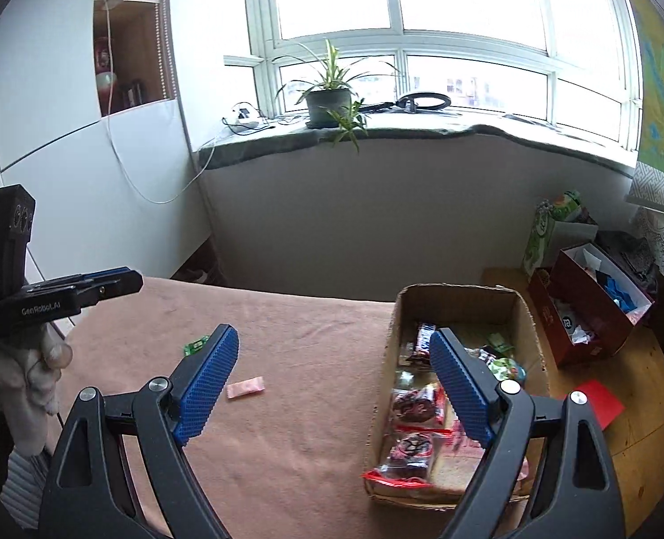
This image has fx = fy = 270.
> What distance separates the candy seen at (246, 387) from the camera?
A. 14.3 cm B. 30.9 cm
B. 30.9 cm
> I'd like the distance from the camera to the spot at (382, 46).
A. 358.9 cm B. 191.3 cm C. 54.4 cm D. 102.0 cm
D. 102.0 cm
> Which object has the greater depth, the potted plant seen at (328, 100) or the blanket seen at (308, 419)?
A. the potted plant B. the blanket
A. the potted plant
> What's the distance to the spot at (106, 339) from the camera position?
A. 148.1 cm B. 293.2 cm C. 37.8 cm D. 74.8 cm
C. 37.8 cm
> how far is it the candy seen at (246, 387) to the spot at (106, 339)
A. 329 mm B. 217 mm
A. 329 mm
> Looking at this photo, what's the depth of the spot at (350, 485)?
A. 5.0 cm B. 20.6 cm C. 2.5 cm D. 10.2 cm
B. 20.6 cm
